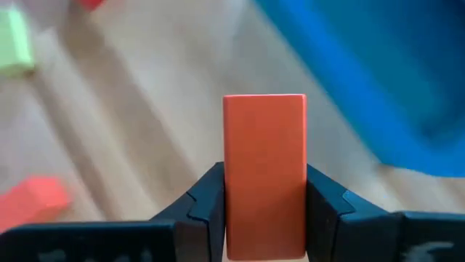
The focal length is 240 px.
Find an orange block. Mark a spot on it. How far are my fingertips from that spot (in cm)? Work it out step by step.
Where the fingertips would meet: at (259, 172), depth ~ 10.9 cm
Orange block: at (265, 118), depth ~ 8.2 cm
Forward = object depth - fingertip depth = 8.2 - 10.9 = -2.7 cm
Right of the fingertips ~ 0.0 cm
Down from the fingertips ~ -2.3 cm
Total distance = sqrt(forward**2 + right**2 + down**2) = sqrt((-2.7)**2 + 0.0**2 + (-2.3)**2) = 3.5 cm
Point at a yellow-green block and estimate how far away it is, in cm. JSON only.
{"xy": [17, 58], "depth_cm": 22.2}
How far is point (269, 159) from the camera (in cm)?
8.2
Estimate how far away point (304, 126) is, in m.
0.08
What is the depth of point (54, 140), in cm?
21.4
